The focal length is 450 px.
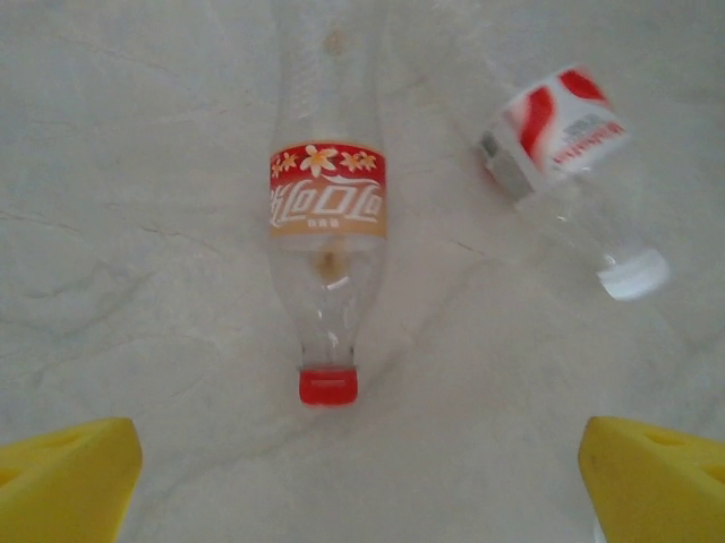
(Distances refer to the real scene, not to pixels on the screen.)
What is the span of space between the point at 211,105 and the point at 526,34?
0.688ft

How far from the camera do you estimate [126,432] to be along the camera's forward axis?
0.291 ft

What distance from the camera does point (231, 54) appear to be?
0.277 metres

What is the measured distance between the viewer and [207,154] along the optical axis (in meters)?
0.269

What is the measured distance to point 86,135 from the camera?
266mm

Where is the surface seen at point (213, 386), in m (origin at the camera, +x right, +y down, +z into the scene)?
(-0.082, 0.065, 0.255)

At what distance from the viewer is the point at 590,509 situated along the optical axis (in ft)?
0.854

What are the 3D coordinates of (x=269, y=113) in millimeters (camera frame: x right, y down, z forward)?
(-54, -99, 274)

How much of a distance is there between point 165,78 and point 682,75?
33.7 centimetres

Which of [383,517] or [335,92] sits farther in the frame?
[335,92]

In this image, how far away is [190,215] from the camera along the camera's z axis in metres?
0.265

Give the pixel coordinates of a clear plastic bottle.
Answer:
[330,216]

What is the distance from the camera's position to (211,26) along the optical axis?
278mm

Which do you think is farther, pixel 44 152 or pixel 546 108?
pixel 44 152

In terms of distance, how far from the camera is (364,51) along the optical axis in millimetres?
282

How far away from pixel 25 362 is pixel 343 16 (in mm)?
284

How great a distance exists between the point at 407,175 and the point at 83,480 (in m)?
0.235

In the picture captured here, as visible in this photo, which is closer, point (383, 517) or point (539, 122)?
point (539, 122)
